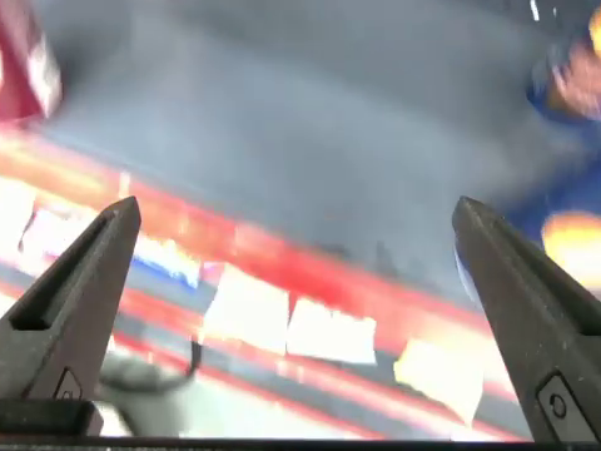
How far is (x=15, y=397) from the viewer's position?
0.200ft

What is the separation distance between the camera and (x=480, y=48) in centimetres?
37.7

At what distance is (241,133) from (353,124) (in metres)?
0.09

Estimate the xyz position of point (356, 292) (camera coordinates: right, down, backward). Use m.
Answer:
(0.035, 0.044, -0.270)

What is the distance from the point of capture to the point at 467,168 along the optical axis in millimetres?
317

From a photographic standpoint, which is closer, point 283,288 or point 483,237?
point 483,237

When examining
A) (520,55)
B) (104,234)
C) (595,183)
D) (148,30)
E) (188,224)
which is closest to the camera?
(104,234)

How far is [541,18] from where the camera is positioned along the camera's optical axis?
40.2 centimetres

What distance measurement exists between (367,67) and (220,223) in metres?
0.18

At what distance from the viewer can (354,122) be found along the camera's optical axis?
31.7cm

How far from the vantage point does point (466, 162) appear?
31.9cm

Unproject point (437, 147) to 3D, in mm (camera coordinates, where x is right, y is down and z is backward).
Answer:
(102, -58, -320)

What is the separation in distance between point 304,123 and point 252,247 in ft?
0.34

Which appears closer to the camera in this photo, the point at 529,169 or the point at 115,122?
the point at 115,122

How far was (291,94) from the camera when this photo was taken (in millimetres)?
317

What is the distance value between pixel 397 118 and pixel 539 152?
0.11 m

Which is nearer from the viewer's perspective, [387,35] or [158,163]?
[158,163]

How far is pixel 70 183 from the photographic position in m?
0.27

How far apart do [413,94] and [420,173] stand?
0.07 m

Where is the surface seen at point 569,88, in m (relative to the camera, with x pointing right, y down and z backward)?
(0.196, -0.101, -0.323)

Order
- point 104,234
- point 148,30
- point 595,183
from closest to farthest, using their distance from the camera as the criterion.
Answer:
point 104,234, point 595,183, point 148,30

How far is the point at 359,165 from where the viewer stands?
300 mm

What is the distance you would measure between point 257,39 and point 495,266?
29.0 centimetres
